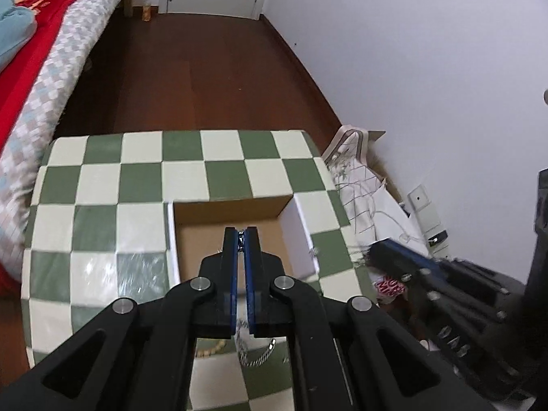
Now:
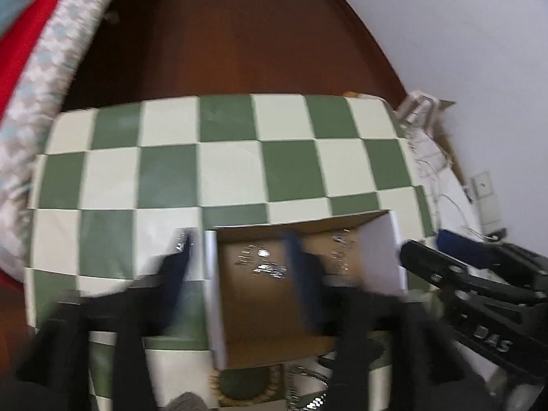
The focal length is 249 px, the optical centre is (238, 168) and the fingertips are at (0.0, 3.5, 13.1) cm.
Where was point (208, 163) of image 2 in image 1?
[170, 174]
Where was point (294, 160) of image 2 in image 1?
[230, 173]
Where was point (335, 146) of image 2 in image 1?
[261, 163]
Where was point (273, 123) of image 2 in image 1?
[213, 148]
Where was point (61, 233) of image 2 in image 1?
[58, 222]
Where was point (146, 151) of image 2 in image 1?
[124, 166]
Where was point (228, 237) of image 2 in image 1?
[183, 222]
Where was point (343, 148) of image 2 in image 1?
[267, 165]
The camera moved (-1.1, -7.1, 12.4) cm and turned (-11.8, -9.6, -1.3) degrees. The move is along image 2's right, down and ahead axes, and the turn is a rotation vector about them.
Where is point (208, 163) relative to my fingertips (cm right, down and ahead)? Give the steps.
Same point in image 1: (170, 174)
Lens distortion: small
Corrected for the turn = (170, 174) rotated by (11.8, 9.6, 1.3) degrees = (213, 122)
Parallax in y = 122 - 163 = -41 px
Pixels from centre = 122 - 168 = -46 px
Depth = (focal length · move down - pixels from centre · move ahead) / parallax = (249 · (-7.1) - (-46) · 12.4) / (-41) = (-1767.9 - (-570.4)) / (-41) = -1197.5 / (-41) = 29.2 cm
Right of the camera = (x - centre x) · depth / focal length = (208 - 238) · 29.2 / 249 = -3.5 cm
Down from the camera = (y - centre y) · depth / focal length = (163 - 168) · 29.2 / 249 = -0.6 cm
From the fingertips = (right, down, depth) - fingertips = (-3.5, -0.6, 29.2) - (0.0, 3.5, 13.1) = (-3.5, -4.1, 16.1) cm
Between the fingers? no
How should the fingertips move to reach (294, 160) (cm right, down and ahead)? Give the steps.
Same point in image 1: (230, 173)
Lens distortion: small
Corrected for the turn = (230, 173) rotated by (11.8, 9.6, 1.3) degrees = (273, 121)
Parallax in y = 121 - 160 = -39 px
Pixels from centre = 121 - 168 = -47 px
Depth = (focal length · move down - pixels from centre · move ahead) / parallax = (249 · (-7.1) - (-47) · 12.4) / (-39) = (-1767.9 - (-582.8)) / (-39) = -1185.1 / (-39) = 30.4 cm
Right of the camera = (x - centre x) · depth / focal length = (294 - 238) · 30.4 / 249 = 6.8 cm
Down from the camera = (y - centre y) · depth / focal length = (160 - 168) · 30.4 / 249 = -1.0 cm
From the fingertips = (right, down, depth) - fingertips = (6.8, -1.0, 30.4) - (0.0, 3.5, 13.1) = (6.8, -4.5, 17.3) cm
Between the fingers? no
